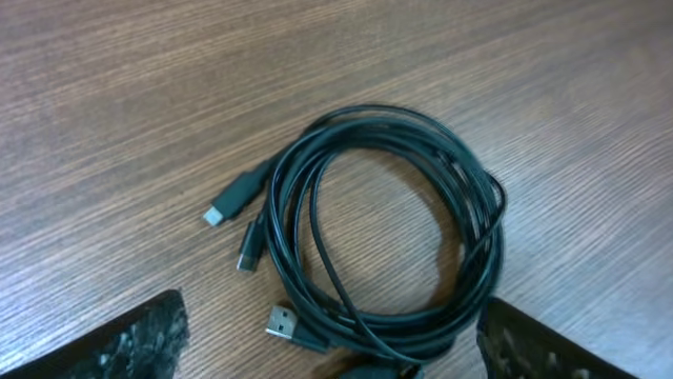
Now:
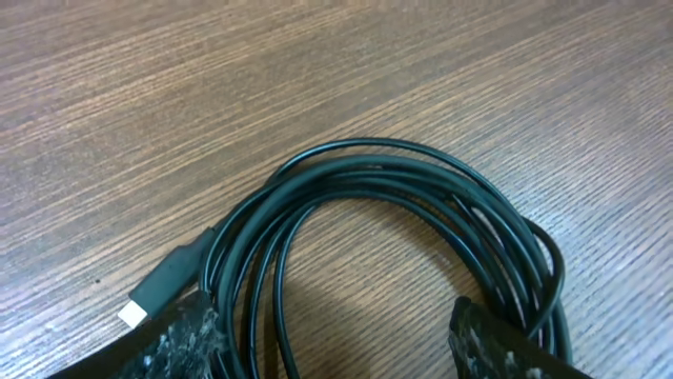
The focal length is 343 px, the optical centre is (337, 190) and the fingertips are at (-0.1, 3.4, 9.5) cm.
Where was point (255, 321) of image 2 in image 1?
[297, 225]
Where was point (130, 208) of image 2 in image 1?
[202, 143]
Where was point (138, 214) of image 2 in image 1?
[208, 147]
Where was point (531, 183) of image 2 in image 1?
[492, 148]
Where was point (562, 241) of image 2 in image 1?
[509, 190]
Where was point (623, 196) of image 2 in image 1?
[553, 163]
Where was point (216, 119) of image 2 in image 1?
[263, 80]
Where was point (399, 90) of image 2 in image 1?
[402, 70]
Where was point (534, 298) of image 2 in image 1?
[485, 222]
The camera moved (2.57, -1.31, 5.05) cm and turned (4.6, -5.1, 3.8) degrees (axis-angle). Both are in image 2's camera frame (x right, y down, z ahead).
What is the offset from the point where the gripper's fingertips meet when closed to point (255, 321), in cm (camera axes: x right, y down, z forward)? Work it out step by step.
Match in image 1: (297, 225)
Lens distortion: small
With the camera's turn undone = (297, 225) rotated by (-4.6, 5.1, -3.8) degrees = (331, 254)
Parallax in x = 331 − 255 = 76 px
Pixels from centre = 331 − 337 = -6 px
Depth = (focal length × move right − pixels from centre × move ahead) / parallax = (343 × 2.57 − (-6) × 5.05) / 76 = (881.51 − (-30.3)) / 76 = 911.81 / 76 = 12.0 cm
Right of the camera = (x − centre x) × depth / focal length = (255 − 337) × 12.0 / 343 = -2.9 cm
Down from the camera = (y − centre y) × depth / focal length = (321 − 190) × 12.0 / 343 = 4.6 cm
Offset = (right, down, depth) − fingertips = (-2.9, 4.6, 12.0) − (-0.1, 3.4, 9.5) = (-2.8, 1.2, 2.5) cm
Between the fingers? no
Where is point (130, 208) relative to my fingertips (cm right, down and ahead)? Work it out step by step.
Match in image 1: (202, 143)
Lens distortion: small
With the camera's turn undone = (202, 143) rotated by (-4.6, 5.1, -3.8) degrees = (235, 180)
Parallax in x = 235 − 130 = 105 px
Pixels from centre = 235 − 337 = -102 px
Depth = (focal length × move right − pixels from centre × move ahead) / parallax = (343 × 2.57 − (-102) × 5.05) / 105 = (881.51 − (-515.1)) / 105 = 1396.61 / 105 = 13.3 cm
Right of the camera = (x − centre x) × depth / focal length = (130 − 337) × 13.3 / 343 = -8.0 cm
Down from the camera = (y − centre y) × depth / focal length = (208 − 190) × 13.3 / 343 = 0.7 cm
Offset = (right, down, depth) − fingertips = (-8.0, 0.7, 13.3) − (-0.1, 3.4, 9.5) = (-7.9, -2.7, 3.8) cm
Between the fingers? no
